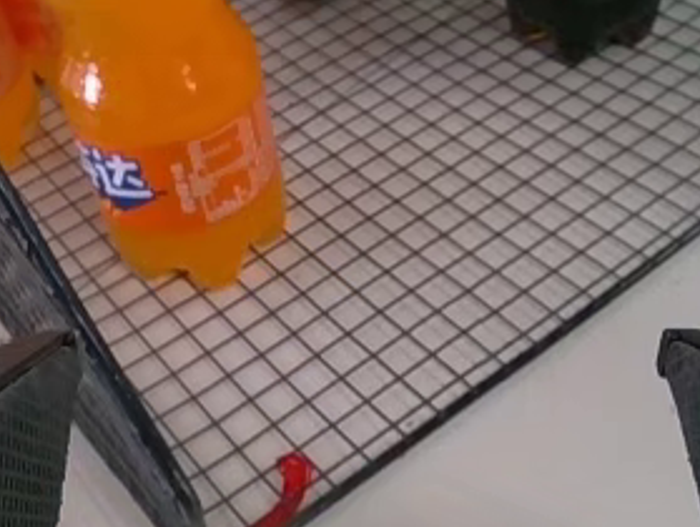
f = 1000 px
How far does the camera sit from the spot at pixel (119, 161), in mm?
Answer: The spot at pixel (119, 161) sits about 291mm away.
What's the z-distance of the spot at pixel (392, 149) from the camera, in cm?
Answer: Depth: 36.9cm.
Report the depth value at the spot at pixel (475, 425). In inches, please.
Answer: That's 10.8in.
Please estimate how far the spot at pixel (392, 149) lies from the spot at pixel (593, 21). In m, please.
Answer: My estimate is 0.090m.
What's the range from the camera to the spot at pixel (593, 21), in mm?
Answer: Estimated at 378mm.
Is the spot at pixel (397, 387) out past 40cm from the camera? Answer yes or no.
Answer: no
